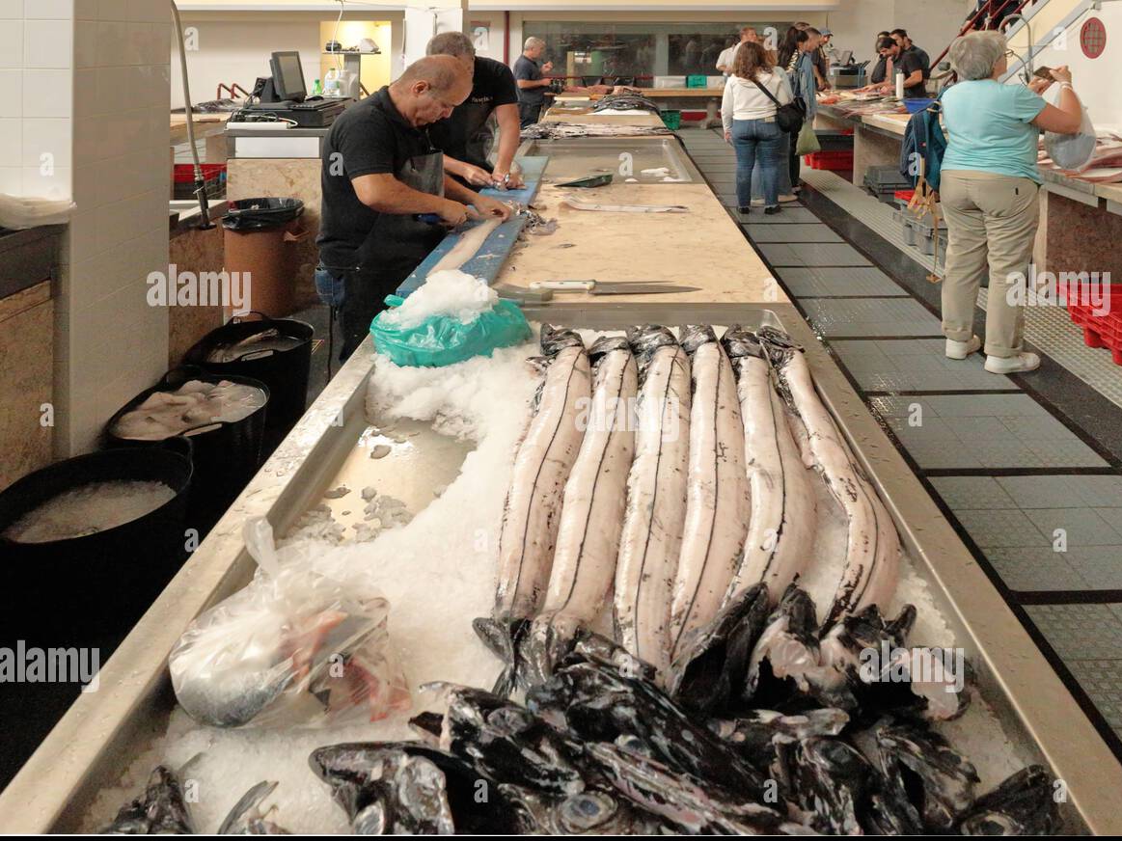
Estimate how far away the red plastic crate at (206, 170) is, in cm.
693.4
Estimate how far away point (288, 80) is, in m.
7.648
